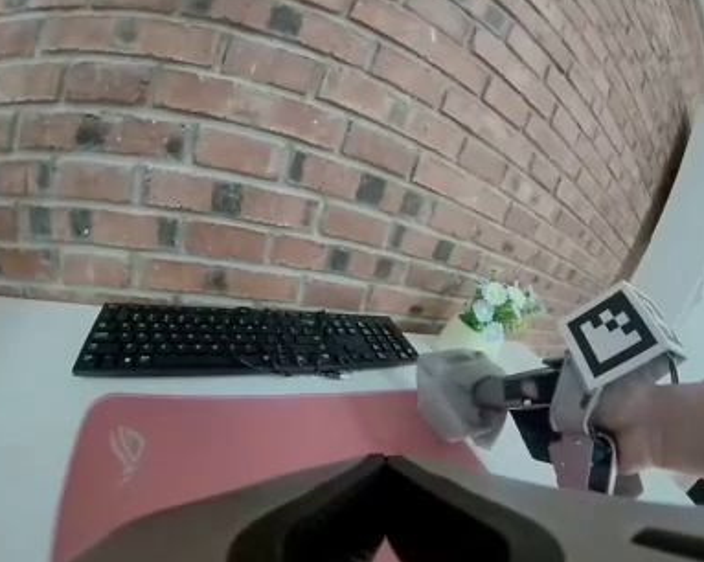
Tell me which of the spot at pixel (293, 296) and the spot at pixel (348, 116) is more distant from the lens.
Options: the spot at pixel (293, 296) | the spot at pixel (348, 116)
the spot at pixel (293, 296)
Tell me which of the spot at pixel (533, 195) and the spot at pixel (258, 494) is more distant from the lens.
Options: the spot at pixel (258, 494) | the spot at pixel (533, 195)
the spot at pixel (533, 195)
Tell me which of the spot at pixel (157, 272) and the spot at pixel (502, 485) is more distant from the lens.
Options: the spot at pixel (157, 272) | the spot at pixel (502, 485)
the spot at pixel (157, 272)
What distance is the spot at pixel (348, 175) from the camera at?
Options: 39.4 centimetres | 19.1 centimetres
39.4 centimetres
Determine the distance from the spot at pixel (157, 272) to the spot at pixel (258, 494).
Options: 17.1 centimetres | 25.6 centimetres | 38.3 centimetres | 11.5 centimetres
38.3 centimetres
How far is it from the spot at pixel (502, 485) over to the spot at pixel (293, 296)?
Options: 40.5 centimetres | 72.4 centimetres
40.5 centimetres
Kindly provide the distance between the spot at pixel (348, 116) and the spot at pixel (348, 175).
Options: 13.0 centimetres | 21.0 centimetres | 34.0 centimetres | 8.1 centimetres
8.1 centimetres
